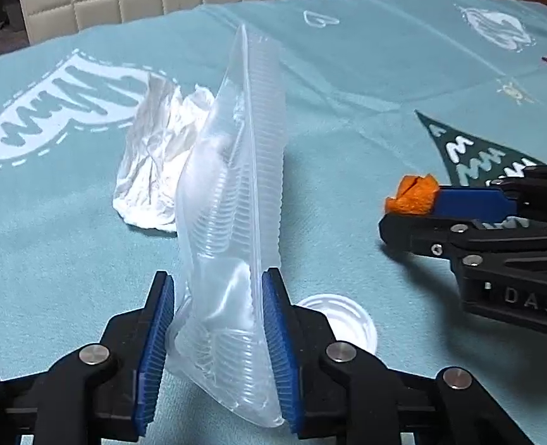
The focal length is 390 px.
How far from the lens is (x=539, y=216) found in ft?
0.533

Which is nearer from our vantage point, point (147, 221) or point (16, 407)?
point (16, 407)

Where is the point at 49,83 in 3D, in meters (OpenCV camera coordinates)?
(-0.195, -0.120, 0.284)

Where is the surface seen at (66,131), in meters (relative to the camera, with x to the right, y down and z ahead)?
(-0.146, -0.062, 0.242)

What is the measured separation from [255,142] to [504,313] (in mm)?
113

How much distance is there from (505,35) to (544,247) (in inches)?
20.86

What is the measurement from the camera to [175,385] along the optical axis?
5.73 inches

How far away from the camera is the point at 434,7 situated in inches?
19.64

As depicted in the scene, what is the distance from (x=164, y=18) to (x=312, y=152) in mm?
270

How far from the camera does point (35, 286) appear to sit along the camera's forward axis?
0.164 meters

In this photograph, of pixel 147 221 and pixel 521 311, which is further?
pixel 147 221

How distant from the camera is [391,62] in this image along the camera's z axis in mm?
345

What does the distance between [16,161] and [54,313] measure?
12.5 cm

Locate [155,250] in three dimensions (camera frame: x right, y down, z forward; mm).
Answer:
(-58, 15, 187)

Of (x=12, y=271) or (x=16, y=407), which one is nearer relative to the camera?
(x=16, y=407)

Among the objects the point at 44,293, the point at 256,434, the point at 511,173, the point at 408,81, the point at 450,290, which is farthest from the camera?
the point at 408,81

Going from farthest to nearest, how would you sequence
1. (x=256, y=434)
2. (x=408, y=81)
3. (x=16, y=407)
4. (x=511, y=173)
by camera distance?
(x=408, y=81)
(x=511, y=173)
(x=256, y=434)
(x=16, y=407)

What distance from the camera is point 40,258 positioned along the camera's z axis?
174 mm

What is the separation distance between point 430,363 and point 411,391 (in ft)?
0.319

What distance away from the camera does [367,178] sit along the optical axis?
234mm

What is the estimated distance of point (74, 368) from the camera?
0.069m

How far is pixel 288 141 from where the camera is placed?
0.824 ft

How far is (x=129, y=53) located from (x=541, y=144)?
391mm
